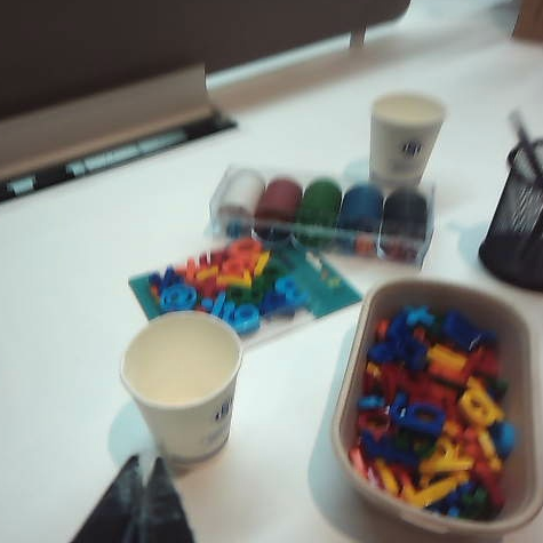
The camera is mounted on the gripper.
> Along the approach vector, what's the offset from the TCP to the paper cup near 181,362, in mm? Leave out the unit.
220
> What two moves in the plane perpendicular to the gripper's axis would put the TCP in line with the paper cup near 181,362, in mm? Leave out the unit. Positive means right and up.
[-3, -153]
